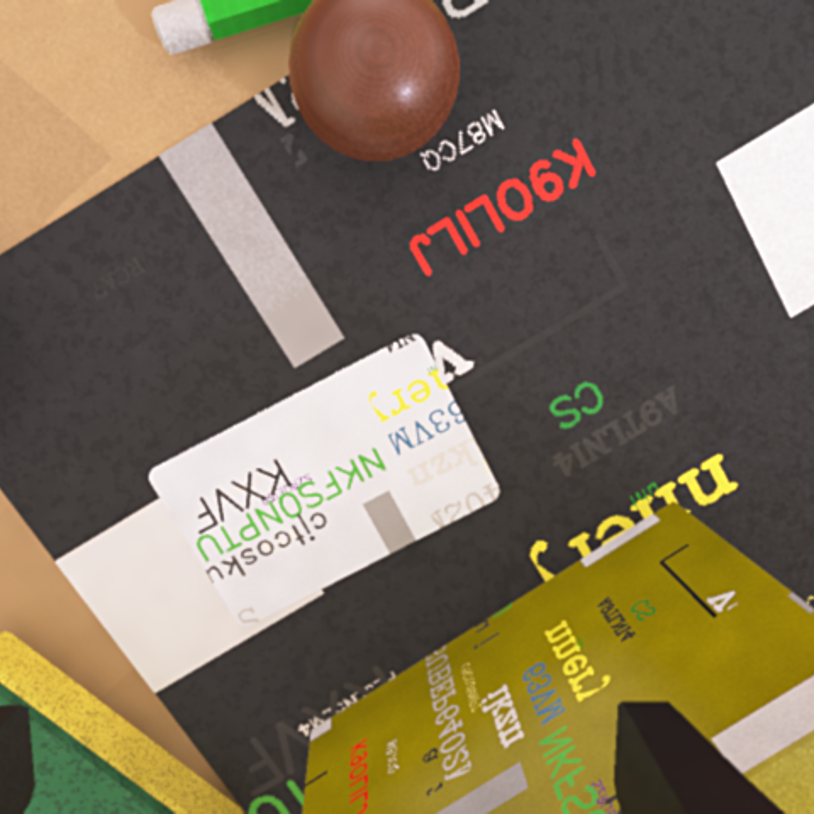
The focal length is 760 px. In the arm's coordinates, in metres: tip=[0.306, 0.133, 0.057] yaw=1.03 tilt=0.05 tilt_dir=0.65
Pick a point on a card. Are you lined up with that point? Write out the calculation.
Card: at (326, 480)
Going straight down, the gripper lands at: (344, 498)
Gap right in the picture ≈ -0.005 m
Gap up in the picture ≈ 0.005 m
Picture right, in the arm's axes = (cos(yaw), sin(yaw)) = (cos(1.03), sin(1.03)) = (0.515, 0.857)
Picture up, in the arm's axes = (-sin(yaw), cos(yaw)) = (-0.857, 0.515)
Move = gap right × picture right + gap up × picture up = -0.005 × (0.515, 0.857) + 0.005 × (-0.857, 0.515) = (-0.007, -0.002) m
New position = tip + move = (0.306, 0.133) + (-0.007, -0.002) = (0.299, 0.131) m
Length of the move = √((-0.007)² + (-0.002)²) = 0.007 m
Lined up (within 0.02 m)? 0.007 < 0.02, so yes
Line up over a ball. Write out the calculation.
Ball: at (373, 75)
Going straight down, the gripper lands at: (344, 498)
Gap right in the picture ≈ 0.009 m
Gap up in the picture ≈ 0.104 m
Picture right, in the arm's axes = (cos(yaw), sin(yaw)) = (cos(1.03), sin(1.03)) = (0.515, 0.857)
Picture up, in the arm's axes = (-sin(yaw), cos(yaw)) = (-0.857, 0.515)
Move = gap right × picture right + gap up × picture up = 0.009 × (0.515, 0.857) + 0.104 × (-0.857, 0.515) = (-0.084, 0.061) m
New position = tip + move = (0.306, 0.133) + (-0.084, 0.061) = (0.222, 0.194) m
Length of the move = √((-0.084)² + 0.061²) = 0.104 m
Lined up to begin with (within 0.02 m)? 0.104 ≥ 0.02, so no
